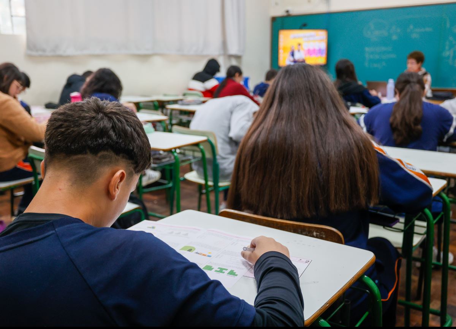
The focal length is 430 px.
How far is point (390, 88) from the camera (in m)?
5.375
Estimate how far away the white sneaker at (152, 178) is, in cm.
324.0
